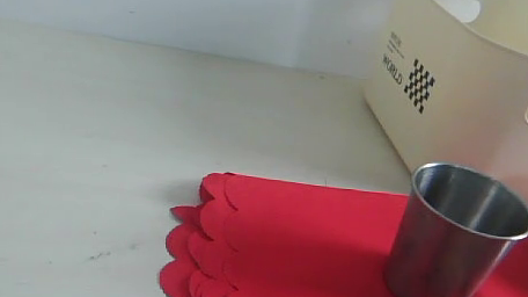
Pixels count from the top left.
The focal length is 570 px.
width of the cup at 453,238?
[1] 6.5 cm
[2] 13.3 cm
[3] 19.1 cm
[4] 9.3 cm
1
How long is the cup at 453,238 in reality?
[1] 14.9 cm
[2] 9.8 cm
[3] 6.4 cm
[4] 4.2 cm
2
If I'm looking through this camera, how far away is the cup at 453,238?
[1] 33.0 cm
[2] 125.6 cm
[3] 80.5 cm
[4] 51.6 cm
1
